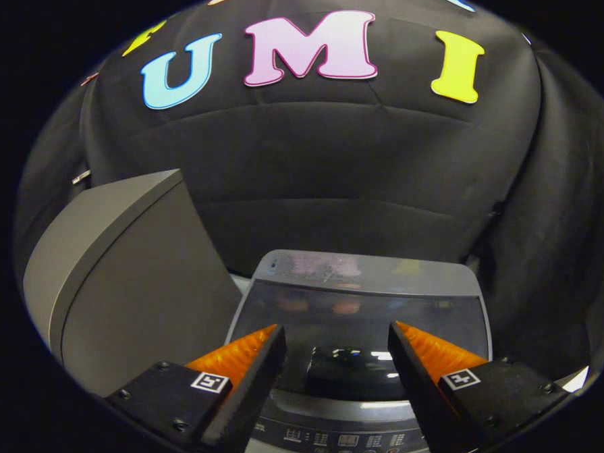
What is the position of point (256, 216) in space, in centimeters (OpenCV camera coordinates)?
(-17.1, -4.5, 82.0)

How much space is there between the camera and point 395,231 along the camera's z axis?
30.69 inches

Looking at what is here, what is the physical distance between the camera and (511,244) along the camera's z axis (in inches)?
22.88

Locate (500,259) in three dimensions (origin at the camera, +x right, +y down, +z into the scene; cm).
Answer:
(82.3, 14.5, 64.1)

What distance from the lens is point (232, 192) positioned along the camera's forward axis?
0.760 meters

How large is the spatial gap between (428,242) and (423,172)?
352 millimetres

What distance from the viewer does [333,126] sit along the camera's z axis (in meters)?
0.569

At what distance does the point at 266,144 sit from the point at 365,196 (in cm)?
36.9

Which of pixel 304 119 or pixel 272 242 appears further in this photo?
pixel 272 242

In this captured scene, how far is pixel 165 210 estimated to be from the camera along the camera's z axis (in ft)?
0.709

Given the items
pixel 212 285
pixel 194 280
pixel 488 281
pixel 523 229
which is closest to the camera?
pixel 194 280

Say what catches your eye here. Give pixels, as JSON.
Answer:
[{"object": "control panel", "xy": [343, 440]}, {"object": "cabinet", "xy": [129, 286]}]

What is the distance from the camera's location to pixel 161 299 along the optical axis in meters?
0.203

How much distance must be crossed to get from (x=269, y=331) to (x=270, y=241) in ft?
2.520

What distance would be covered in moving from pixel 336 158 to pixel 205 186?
478 mm

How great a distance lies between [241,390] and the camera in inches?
2.65

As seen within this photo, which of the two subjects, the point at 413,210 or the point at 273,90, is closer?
the point at 273,90

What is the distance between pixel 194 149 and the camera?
66.0 cm
